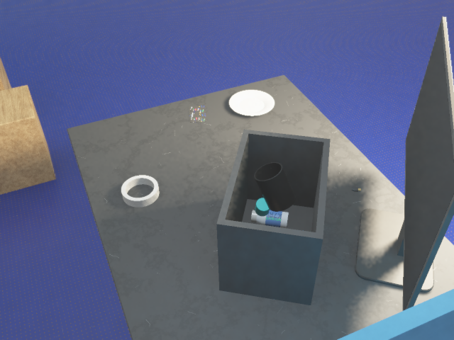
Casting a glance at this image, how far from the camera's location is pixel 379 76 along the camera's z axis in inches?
120.76

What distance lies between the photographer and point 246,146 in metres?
1.125

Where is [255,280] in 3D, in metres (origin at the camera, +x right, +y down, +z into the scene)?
(0.059, 0.233, 1.026)

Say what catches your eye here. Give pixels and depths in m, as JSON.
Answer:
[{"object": "card", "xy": [198, 114], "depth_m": 1.567}, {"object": "cylinder", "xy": [262, 207], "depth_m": 1.153}]

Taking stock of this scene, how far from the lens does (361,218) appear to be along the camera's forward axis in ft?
3.985

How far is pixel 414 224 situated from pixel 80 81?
8.466ft

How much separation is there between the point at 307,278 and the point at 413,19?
3236 mm

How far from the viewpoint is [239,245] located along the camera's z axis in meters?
0.958

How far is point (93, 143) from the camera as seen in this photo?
146.5cm

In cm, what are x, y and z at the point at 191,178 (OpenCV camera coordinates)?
(-9.7, 2.2, 134.7)

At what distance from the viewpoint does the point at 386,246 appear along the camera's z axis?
114.9 cm

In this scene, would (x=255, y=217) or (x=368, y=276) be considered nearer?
(x=368, y=276)

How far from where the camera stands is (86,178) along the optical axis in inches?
53.24

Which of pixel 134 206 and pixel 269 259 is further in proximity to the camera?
pixel 134 206

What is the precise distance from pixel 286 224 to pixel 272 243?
0.839ft

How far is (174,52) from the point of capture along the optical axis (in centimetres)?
333.7

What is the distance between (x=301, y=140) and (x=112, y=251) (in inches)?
20.26

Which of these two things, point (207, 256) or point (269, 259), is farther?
point (207, 256)
